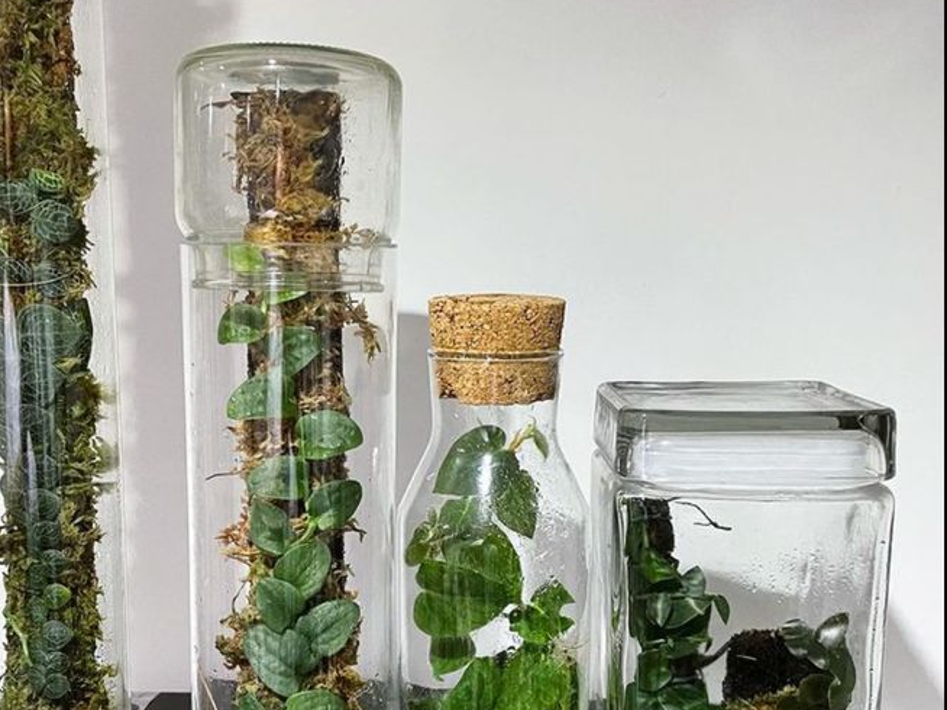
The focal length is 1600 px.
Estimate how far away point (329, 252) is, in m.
0.709
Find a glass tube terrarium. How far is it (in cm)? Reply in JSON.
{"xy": [293, 480], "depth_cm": 71.0}
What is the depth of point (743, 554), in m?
0.720
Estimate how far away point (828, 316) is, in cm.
93.6
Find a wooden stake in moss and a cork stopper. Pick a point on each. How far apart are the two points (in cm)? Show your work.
Wooden stake in moss: pixel (291, 519), depth ≈ 71.2 cm
Cork stopper: pixel (491, 347), depth ≈ 71.4 cm
Offset across the image ≈ 11.7 cm
Depth offset = 71.4 - 71.2 = 0.2 cm
Straight-line distance = √(offset across the image² + depth offset²) = √(11.7² + 0.2²) = 11.7 cm
